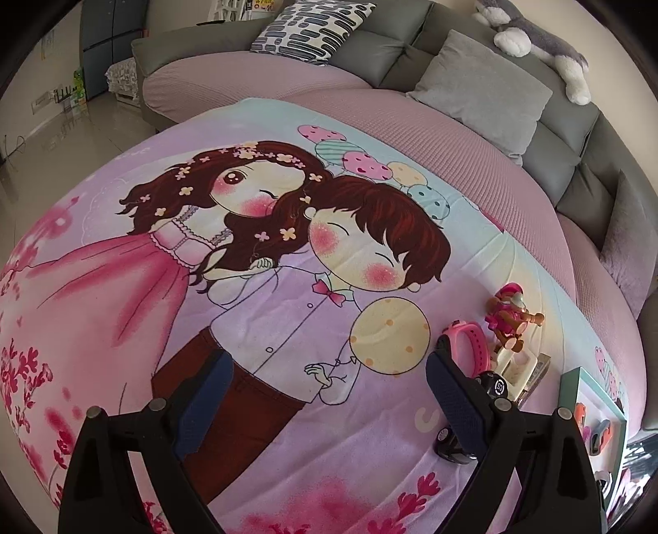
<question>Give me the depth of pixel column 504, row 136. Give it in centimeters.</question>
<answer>~50.9 centimeters</answer>
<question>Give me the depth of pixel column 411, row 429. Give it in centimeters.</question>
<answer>~14.7 centimeters</answer>
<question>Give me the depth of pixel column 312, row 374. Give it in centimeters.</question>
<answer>~15.5 centimeters</answer>
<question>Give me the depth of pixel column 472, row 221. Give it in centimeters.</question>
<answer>~28.4 centimeters</answer>
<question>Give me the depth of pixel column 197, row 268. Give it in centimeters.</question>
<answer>~17.1 centimeters</answer>
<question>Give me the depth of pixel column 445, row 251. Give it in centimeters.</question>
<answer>~23.6 centimeters</answer>
